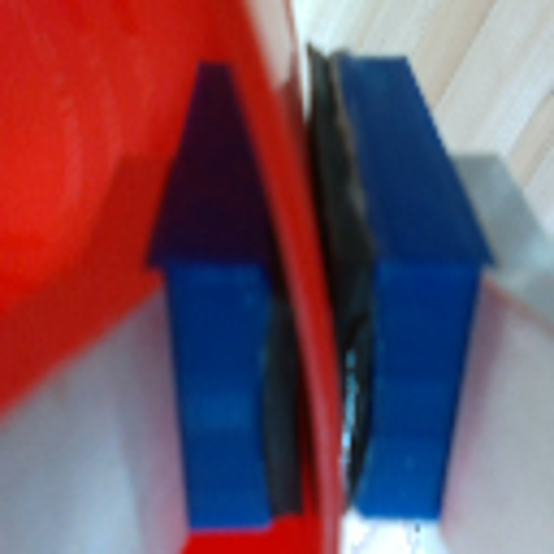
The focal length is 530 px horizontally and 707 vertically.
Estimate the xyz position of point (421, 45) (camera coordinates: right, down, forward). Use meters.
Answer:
(0.091, -0.108, 0.338)

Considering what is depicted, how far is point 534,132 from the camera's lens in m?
0.387

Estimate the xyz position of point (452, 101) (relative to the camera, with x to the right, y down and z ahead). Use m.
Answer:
(0.117, -0.087, 0.361)

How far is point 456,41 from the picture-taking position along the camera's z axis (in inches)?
13.47

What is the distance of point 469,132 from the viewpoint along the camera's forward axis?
14.74 inches

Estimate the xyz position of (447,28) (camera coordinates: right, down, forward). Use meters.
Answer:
(0.106, -0.116, 0.337)

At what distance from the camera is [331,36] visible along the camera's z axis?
12.73 inches

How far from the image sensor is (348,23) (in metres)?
0.322

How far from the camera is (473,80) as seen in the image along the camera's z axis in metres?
0.357

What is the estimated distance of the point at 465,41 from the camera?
1.127ft

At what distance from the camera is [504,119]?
376 mm

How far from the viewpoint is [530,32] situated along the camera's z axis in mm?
351
